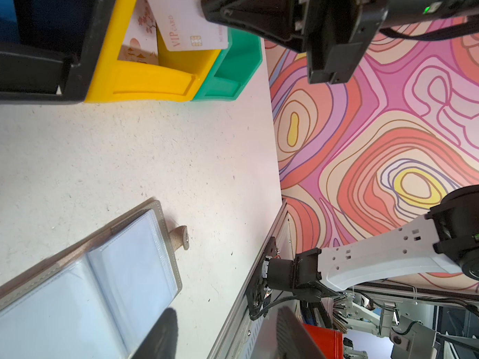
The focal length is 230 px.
wrist cam: the credit card at (191, 25) above or below the jaws' center line, how far -> 0.114 metres up.
Moving forward 0.07 metres along where it's aimed, does the hand stay short of the credit card at (191, 25)? -> Yes.
Relative to the hand, does the credit card at (191, 25) fall on the left or right? -> Left.
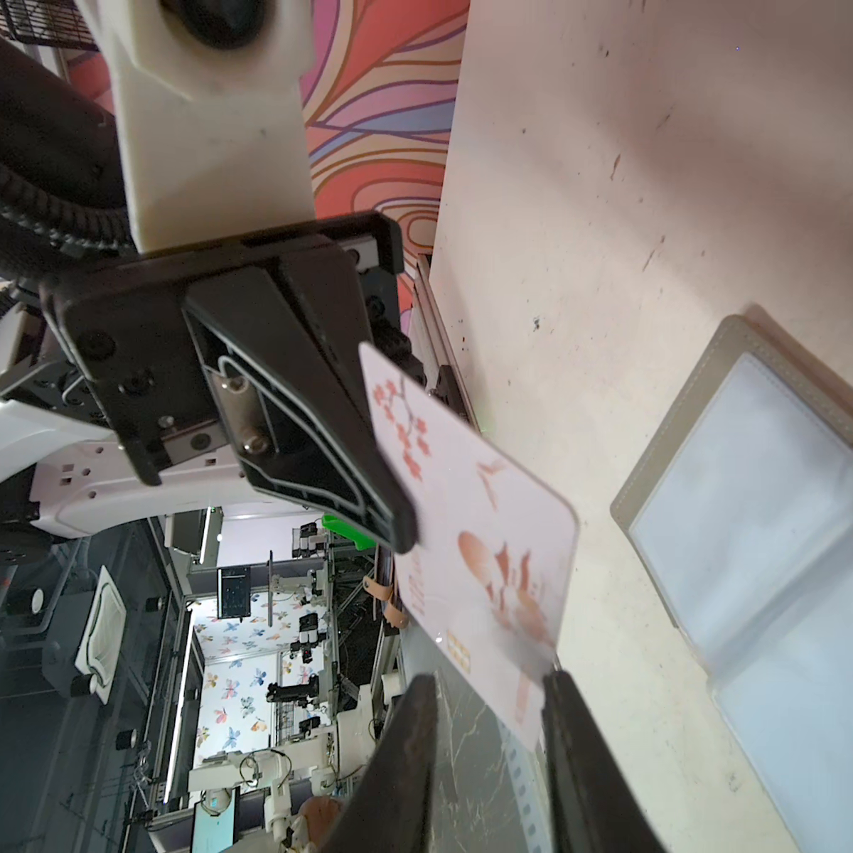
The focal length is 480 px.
wrist cam: the white credit card at (483, 532) above or below the jaws' center line, how far -> 0.032 metres up.
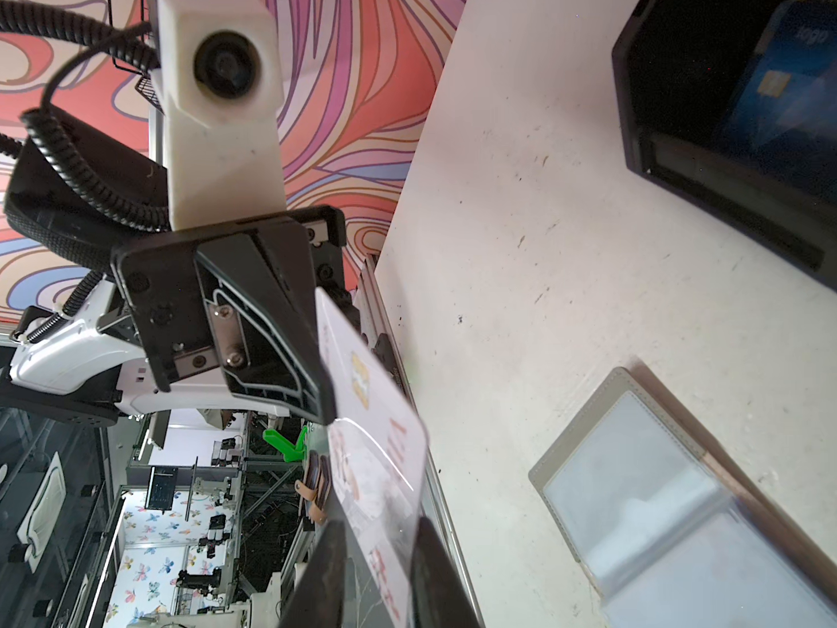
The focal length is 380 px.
wrist cam: the credit card at (379, 458) above or below the jaws' center line, how far -> 0.019 metres up.
